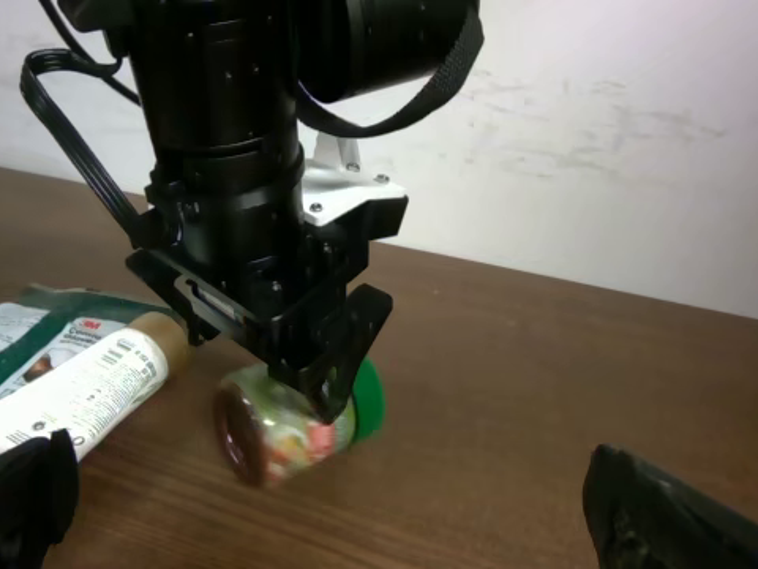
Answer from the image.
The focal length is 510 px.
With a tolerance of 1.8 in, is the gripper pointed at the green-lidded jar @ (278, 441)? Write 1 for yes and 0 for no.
0
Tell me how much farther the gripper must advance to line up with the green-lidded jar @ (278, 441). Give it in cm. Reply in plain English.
The fingertips would draw level with the green-lidded jar @ (278, 441) after a forward move of 13.5 cm.
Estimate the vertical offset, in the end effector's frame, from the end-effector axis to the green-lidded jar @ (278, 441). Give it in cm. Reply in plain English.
The up/down offset of the green-lidded jar @ (278, 441) from the tool axis, in the gripper frame, is 11.3 cm down.
